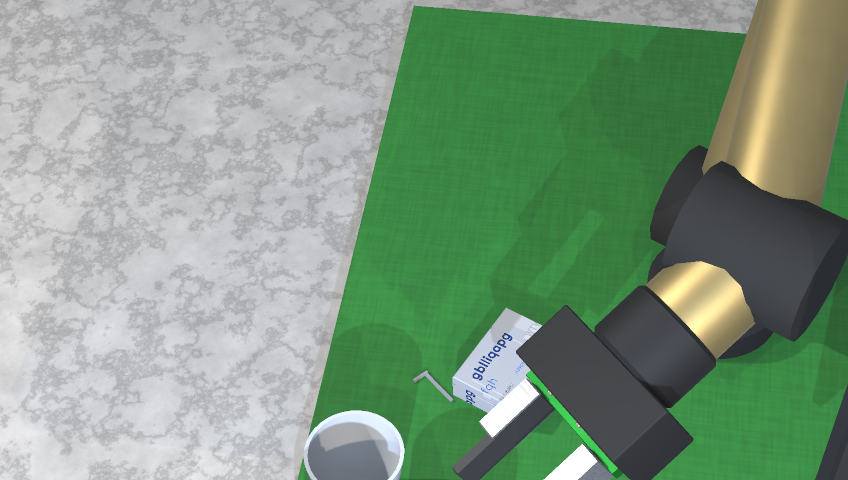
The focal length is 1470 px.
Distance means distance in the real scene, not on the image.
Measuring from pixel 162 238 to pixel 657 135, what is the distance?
108.6 cm

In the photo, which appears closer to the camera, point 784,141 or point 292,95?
point 784,141

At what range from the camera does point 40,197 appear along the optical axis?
2.35 meters

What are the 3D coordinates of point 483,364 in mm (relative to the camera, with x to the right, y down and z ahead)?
(49, 103, 1208)

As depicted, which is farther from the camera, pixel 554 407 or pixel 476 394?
pixel 476 394

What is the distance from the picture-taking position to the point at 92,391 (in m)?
2.10

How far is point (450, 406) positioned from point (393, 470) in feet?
0.34

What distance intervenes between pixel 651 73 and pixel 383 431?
1.745 feet

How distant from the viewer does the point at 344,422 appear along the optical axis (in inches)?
44.15

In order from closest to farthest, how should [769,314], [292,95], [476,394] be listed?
[769,314] < [476,394] < [292,95]

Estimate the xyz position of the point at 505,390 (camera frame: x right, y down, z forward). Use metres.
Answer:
(0.066, 0.122, 1.191)

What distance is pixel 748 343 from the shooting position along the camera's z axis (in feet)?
4.01

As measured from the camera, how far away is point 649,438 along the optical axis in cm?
92.7

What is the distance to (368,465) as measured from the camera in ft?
3.79

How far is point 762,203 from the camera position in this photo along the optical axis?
3.096 ft

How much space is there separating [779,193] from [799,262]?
55 mm

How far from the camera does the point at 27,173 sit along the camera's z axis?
7.820 ft

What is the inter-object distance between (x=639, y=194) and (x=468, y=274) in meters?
0.18

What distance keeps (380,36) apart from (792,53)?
163.5 centimetres

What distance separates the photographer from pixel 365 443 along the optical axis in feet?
3.73

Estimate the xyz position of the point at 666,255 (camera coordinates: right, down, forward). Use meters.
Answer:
(0.160, 0.010, 0.966)

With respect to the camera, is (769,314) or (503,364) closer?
(769,314)

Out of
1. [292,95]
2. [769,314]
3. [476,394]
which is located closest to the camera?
[769,314]
